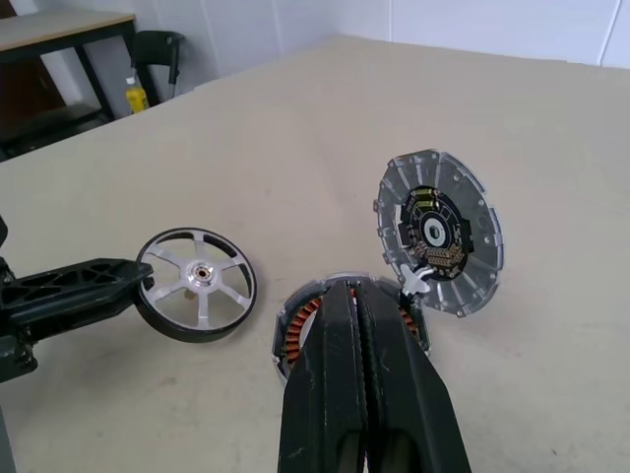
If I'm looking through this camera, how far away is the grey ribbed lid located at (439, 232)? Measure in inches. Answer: About 8.2 inches from the camera.
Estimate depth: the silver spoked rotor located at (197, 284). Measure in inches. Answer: The depth is 10.4 inches.
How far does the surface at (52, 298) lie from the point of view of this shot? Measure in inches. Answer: 8.0 inches from the camera.
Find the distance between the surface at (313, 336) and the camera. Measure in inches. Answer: 3.0 inches.
